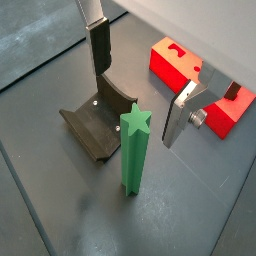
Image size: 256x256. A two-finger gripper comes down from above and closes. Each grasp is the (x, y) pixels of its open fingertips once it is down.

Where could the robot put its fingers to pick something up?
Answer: [[111, 134], [156, 141]]

